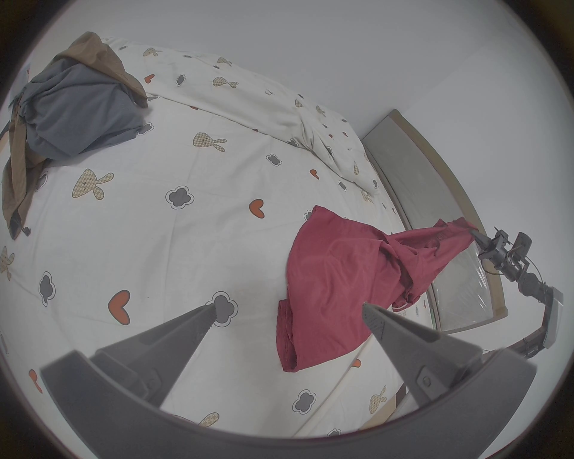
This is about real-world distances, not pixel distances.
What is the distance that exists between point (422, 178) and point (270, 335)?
3.570 feet

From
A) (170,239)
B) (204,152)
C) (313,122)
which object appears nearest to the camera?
(170,239)

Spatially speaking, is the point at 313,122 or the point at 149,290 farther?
the point at 313,122

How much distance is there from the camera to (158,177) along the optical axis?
22.0 centimetres

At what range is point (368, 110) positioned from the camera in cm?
88.0

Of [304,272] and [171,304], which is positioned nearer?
[171,304]

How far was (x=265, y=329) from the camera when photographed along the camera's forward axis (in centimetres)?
21.0

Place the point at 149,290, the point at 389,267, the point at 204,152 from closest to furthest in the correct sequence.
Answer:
1. the point at 149,290
2. the point at 204,152
3. the point at 389,267

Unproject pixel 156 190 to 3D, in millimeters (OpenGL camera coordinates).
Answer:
(-220, 67, -210)

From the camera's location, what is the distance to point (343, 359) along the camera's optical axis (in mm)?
244

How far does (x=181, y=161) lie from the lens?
10.11 inches

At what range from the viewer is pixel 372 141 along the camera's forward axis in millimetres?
1029

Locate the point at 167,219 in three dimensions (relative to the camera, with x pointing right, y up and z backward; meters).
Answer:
(-0.186, 0.016, -0.204)

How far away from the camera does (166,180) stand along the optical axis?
0.23 m

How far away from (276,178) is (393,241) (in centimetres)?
33.6

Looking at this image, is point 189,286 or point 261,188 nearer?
point 189,286

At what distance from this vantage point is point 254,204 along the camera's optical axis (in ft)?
1.00

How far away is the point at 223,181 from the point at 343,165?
0.45 metres

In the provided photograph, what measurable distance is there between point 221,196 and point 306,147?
39.5 cm

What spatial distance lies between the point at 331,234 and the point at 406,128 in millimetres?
1131

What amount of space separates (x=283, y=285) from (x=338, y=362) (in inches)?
7.75

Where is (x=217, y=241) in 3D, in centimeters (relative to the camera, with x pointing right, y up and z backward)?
(-11.1, -1.8, -23.4)

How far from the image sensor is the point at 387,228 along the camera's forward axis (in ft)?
2.04
